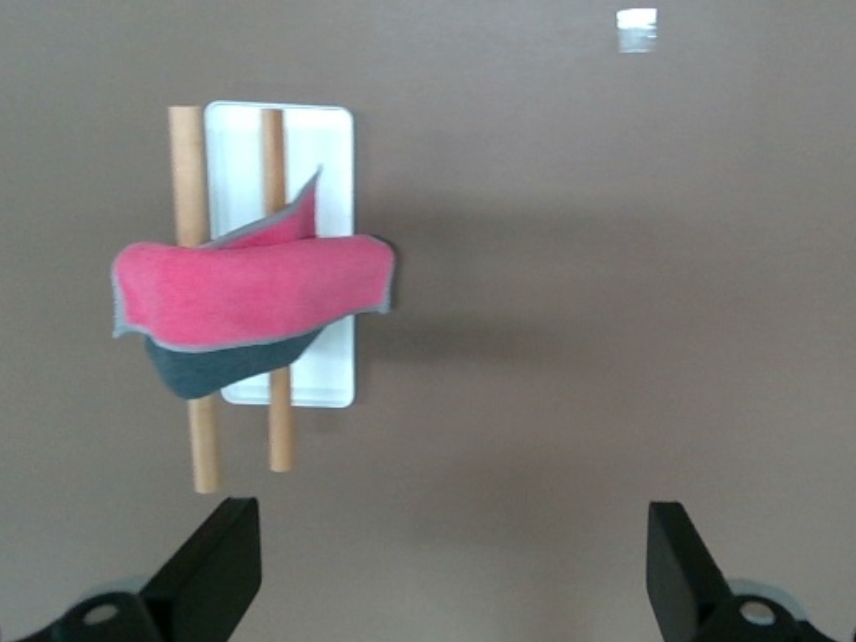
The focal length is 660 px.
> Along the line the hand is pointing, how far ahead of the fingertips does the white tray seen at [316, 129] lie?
Around 33.6 centimeters forward.
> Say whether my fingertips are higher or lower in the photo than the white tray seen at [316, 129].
The fingertips are lower in the photo.
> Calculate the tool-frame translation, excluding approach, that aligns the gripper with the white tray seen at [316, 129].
To line the gripper up with the white tray seen at [316, 129] in its own frame, it should move 12.4 centimeters to the left and 13.4 centimeters up.
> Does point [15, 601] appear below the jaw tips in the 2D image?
Yes.
